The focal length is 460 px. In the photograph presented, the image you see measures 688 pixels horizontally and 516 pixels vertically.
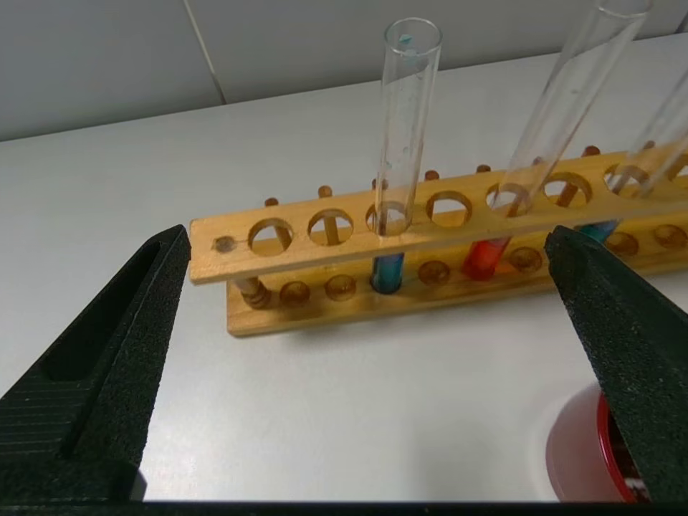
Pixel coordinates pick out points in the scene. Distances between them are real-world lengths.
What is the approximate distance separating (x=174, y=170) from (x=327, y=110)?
5.43 inches

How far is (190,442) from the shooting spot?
27.0 centimetres

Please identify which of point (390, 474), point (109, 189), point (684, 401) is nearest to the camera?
point (684, 401)

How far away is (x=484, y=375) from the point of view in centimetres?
27.6

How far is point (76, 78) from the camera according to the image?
0.378m

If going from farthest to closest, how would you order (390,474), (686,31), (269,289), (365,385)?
(686,31) → (269,289) → (365,385) → (390,474)

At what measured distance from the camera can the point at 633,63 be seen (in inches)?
15.44

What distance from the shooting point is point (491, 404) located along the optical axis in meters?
0.268

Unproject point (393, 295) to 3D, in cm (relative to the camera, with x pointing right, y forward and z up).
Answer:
(3.1, 29.1, -2.4)

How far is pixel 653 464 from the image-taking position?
8.3 centimetres

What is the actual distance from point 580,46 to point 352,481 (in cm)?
22.9

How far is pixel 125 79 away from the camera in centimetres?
38.6

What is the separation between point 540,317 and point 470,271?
5.3 cm

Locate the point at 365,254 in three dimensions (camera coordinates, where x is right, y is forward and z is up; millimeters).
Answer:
(10, 224, 2)

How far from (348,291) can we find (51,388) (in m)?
0.230

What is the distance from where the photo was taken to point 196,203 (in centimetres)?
35.7

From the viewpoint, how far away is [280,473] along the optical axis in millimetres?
258

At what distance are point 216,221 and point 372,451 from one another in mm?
153

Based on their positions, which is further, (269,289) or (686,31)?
(686,31)

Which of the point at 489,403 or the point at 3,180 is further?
the point at 3,180

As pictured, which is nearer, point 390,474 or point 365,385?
point 390,474

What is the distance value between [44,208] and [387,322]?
294 mm

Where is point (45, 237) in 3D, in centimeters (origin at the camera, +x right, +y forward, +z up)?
(-23.5, 35.4, 1.6)
